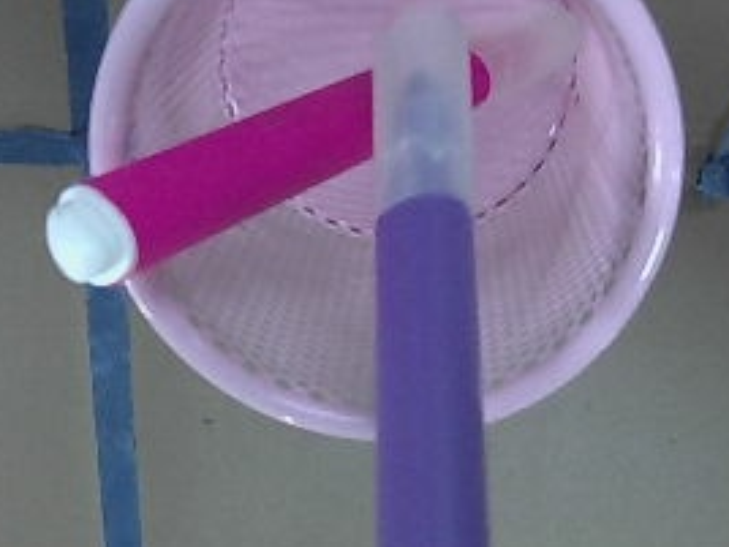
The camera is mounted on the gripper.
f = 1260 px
further back: the surface at 194,121 or the surface at 12,461 = The surface at 12,461.
camera range to the surface at 662,540 = 32.3 centimetres.
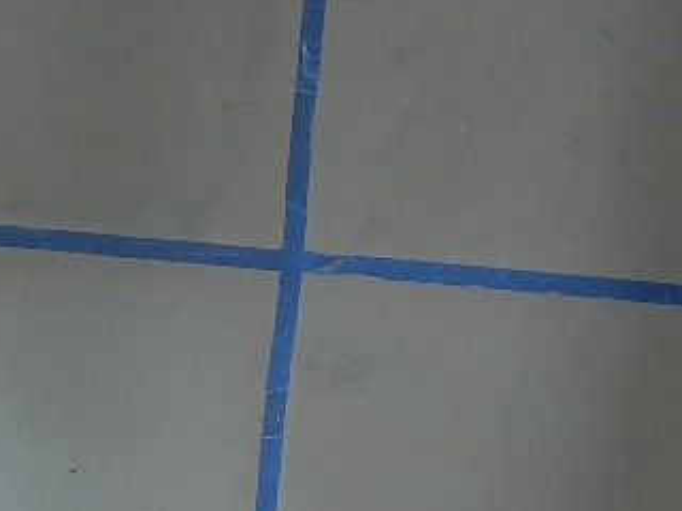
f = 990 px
camera range to the surface at 525,207 = 46.8 centimetres.
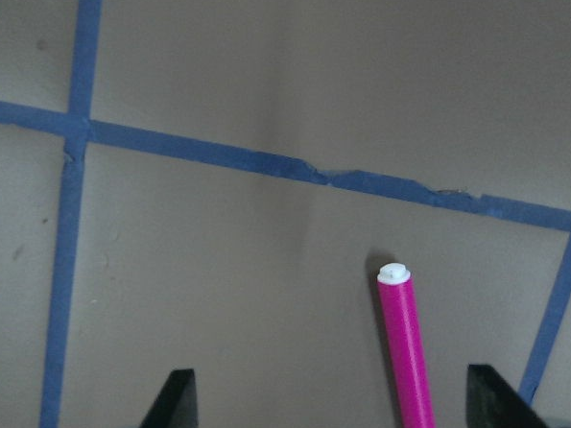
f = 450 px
camera range to the surface at 199,367 = 22.5 centimetres.
